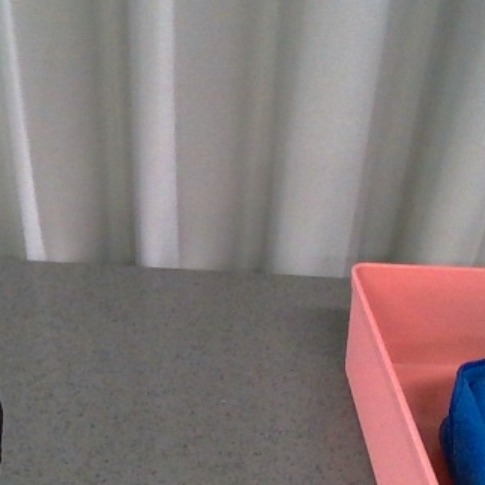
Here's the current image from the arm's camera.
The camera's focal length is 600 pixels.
the salmon-pink flat-sided plastic bin near (392, 413) horizontal side vs hand: right
TCP to the salmon-pink flat-sided plastic bin near (392, 413) along tool axis: 8.2 inches
required vertical end effector shift to the salmon-pink flat-sided plastic bin near (392, 413), wrist frame: down: 8.1 inches
